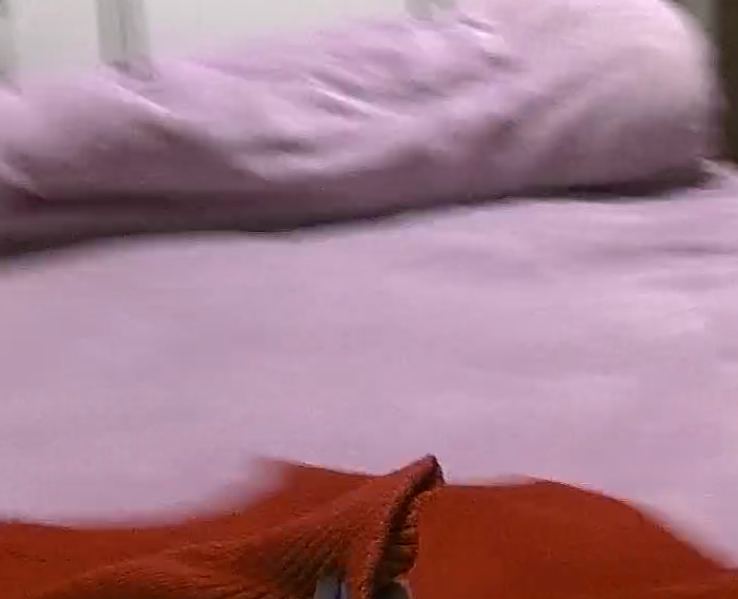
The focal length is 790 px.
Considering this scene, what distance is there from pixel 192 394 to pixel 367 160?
1.128 ft

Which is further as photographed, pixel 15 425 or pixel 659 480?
pixel 15 425

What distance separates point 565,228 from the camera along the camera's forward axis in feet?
2.05

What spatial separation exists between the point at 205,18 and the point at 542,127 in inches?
57.87

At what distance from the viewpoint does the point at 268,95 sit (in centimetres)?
70.9

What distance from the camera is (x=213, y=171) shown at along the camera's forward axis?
2.239 feet

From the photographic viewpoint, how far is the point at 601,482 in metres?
0.31

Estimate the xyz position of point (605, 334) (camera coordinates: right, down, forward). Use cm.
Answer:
(13.6, 1.8, 43.8)

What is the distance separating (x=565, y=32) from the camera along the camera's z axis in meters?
0.74

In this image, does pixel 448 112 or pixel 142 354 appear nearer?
pixel 142 354

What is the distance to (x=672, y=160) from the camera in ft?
2.39

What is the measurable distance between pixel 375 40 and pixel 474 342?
47.2 cm

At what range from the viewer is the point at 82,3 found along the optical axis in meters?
1.88

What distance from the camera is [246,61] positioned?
0.76 meters

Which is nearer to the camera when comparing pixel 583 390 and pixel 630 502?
pixel 630 502

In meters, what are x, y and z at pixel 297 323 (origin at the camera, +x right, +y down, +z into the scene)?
(-0.045, 0.015, 0.489)

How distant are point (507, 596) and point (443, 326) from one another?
0.782 ft

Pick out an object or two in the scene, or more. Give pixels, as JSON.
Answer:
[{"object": "sleeve", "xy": [372, 532]}]
